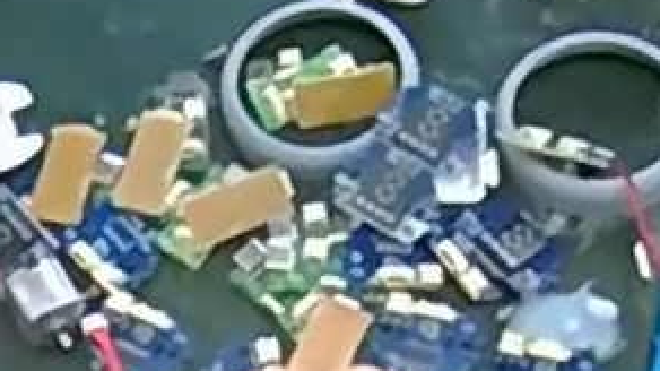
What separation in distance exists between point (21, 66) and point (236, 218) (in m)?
0.09

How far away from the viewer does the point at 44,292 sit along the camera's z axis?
1.335 ft

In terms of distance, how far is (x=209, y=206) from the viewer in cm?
43.1

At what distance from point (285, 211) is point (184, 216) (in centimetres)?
2.9

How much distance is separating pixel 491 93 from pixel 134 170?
0.11m

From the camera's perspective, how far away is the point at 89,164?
0.45 meters

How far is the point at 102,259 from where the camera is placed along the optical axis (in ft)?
1.41

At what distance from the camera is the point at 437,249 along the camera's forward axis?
417 mm

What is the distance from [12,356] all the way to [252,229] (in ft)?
0.24

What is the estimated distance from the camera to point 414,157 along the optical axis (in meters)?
0.42

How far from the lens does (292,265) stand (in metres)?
0.42

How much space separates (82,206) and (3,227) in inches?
0.90

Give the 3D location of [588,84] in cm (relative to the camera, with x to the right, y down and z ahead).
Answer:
(7.6, -3.0, 44.3)

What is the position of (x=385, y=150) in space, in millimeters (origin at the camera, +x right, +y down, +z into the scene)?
(16, -10, 424)

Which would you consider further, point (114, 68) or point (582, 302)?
point (114, 68)

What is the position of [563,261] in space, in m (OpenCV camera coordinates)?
(0.065, 0.021, 0.417)

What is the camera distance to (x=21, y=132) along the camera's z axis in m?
0.45

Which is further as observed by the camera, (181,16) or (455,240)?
(181,16)

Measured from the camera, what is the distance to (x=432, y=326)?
16.13 inches
